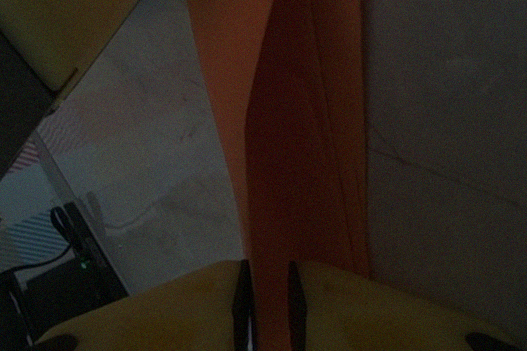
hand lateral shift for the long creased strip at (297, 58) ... Right 0.5 cm
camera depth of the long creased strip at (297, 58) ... 7.9 cm
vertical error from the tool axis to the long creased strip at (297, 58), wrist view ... Up 4.5 cm
